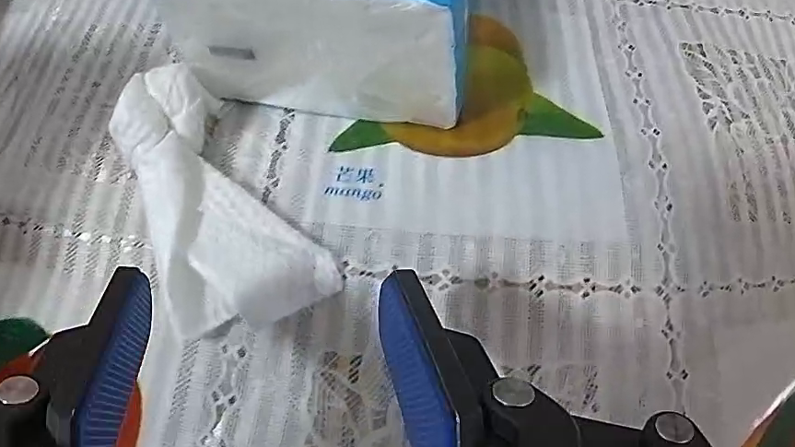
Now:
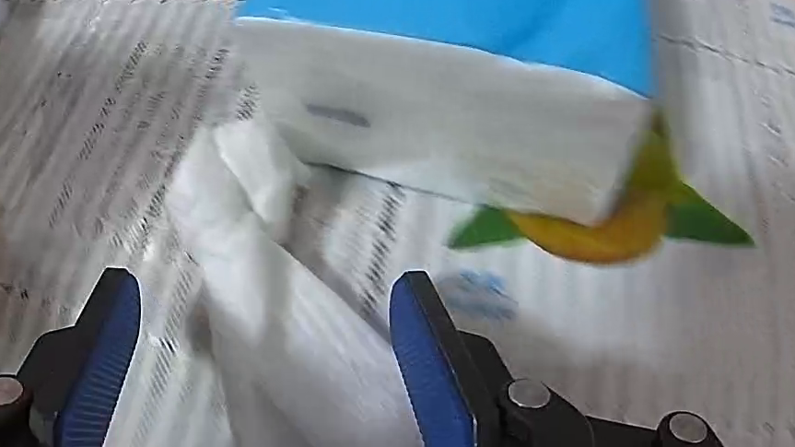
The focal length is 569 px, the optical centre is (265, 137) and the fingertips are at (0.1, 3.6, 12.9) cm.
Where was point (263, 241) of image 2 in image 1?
[182, 149]
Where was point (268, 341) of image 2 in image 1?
[189, 223]
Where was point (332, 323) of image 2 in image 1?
[238, 208]
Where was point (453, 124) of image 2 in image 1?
[317, 50]
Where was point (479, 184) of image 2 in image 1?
[351, 100]
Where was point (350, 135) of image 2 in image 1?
[246, 70]
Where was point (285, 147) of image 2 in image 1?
[197, 84]
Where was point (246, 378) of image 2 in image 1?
[174, 253]
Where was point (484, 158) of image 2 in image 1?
[346, 75]
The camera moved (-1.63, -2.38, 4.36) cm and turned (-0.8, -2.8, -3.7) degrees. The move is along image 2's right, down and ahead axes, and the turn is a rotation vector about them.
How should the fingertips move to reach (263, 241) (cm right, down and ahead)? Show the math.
In image 1: (182, 149)
Lens distortion: small
Without the rotation = (182, 149) rotated by (0.8, 2.8, 3.7) degrees = (210, 137)
Shift in y = 137 − 241 = -104 px
Pixels from centre = 137 − 137 = 0 px
Depth = (focal length × move down − pixels from centre × move ahead) ÷ shift = (569 × (-2.38) − 0 × 4.36) ÷ (-104) = (-1354.22 − 0) ÷ (-104) = -1354.22 ÷ (-104) = 13.0 cm
Right of the camera = (x − centre x) × depth ÷ focal length = (263 − 265) × 13.0 ÷ 569 = 0.0 cm
Down from the camera = (y − centre y) × depth ÷ focal length = (241 − 137) × 13.0 ÷ 569 = 2.4 cm
Offset = (right, down, depth) − fingertips = (0.0, 2.4, 13.0) − (0.1, 3.6, 12.9) = (-0.1, -1.2, 0.1) cm
If I closed now, would that point be between the fingertips? maybe
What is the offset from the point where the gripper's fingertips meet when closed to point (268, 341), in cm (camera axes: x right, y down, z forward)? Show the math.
In image 1: (189, 223)
Lens distortion: small
Without the rotation = (189, 223) rotated by (0.8, 2.8, 3.7) degrees = (212, 210)
Shift in y = 210 − 341 = -131 px
Pixels from centre = 210 − 137 = 73 px
Depth = (focal length × move down − pixels from centre × move ahead) ÷ shift = (569 × (-2.38) − 73 × 4.36) ÷ (-131) = (-1354.22 − 318.28) ÷ (-131) = -1672.5 ÷ (-131) = 12.8 cm
Right of the camera ≈ 0.1 cm
Down from the camera ≈ 4.8 cm
Offset = (right, down, depth) − fingertips = (0.1, 4.8, 12.8) − (0.1, 3.6, 12.9) = (0.0, 1.2, -0.1) cm
If I closed now, would that point be between the fingertips? maybe
